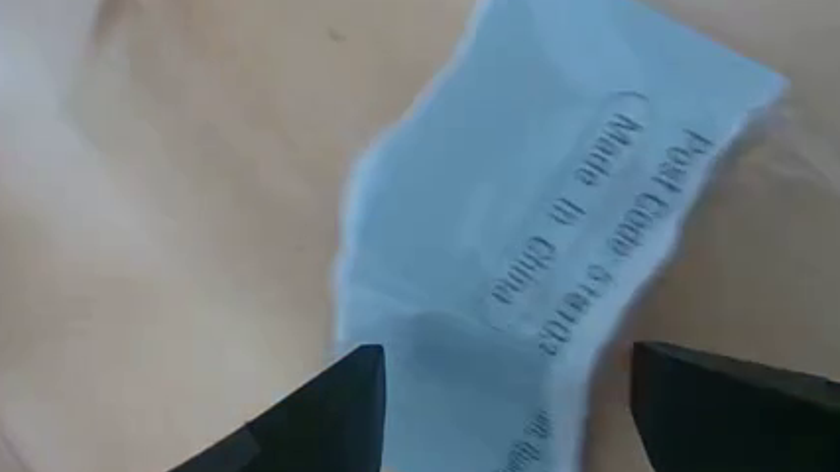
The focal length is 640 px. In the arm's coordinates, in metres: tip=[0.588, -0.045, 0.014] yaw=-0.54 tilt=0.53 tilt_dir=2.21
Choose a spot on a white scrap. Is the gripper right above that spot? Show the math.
White scrap: pixel (547, 238)
Spot straight below the gripper: (515, 360)
Error right in the image ≈ 0.005 m
Error up in the image ≈ 0.022 m
Image right, in the arm's axes = (cos(yaw), sin(yaw)) = (cos(-0.54), sin(-0.54)) = (0.858, -0.514)
Image up, in the arm's axes = (-sin(yaw), cos(yaw)) = (0.514, 0.858)
Move = error right · image right + error up · image up = 0.005 · (0.858, -0.514) + 0.022 · (0.514, 0.858) = (0.016, 0.016) m
Goal = tip + move = (0.588, -0.045) + (0.016, 0.016) = (0.604, -0.029) m
Distance to move = √(0.016² + 0.016²) = 0.023 m
Lined up (within 0.02 m)? 0.023 ≥ 0.02, so no
